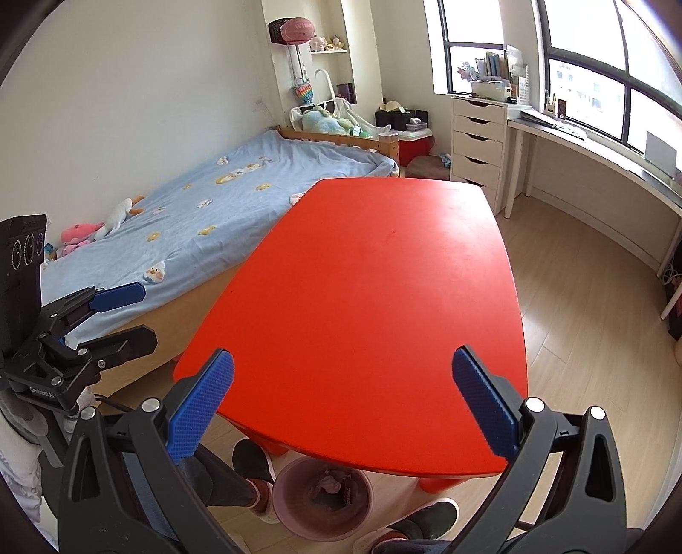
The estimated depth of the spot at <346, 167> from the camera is 992 mm.
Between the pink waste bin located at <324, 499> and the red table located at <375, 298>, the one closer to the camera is the red table.
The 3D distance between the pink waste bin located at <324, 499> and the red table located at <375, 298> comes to 565 mm.
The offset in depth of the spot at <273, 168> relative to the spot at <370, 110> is -710 mm.
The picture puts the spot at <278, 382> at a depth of 325 mm.
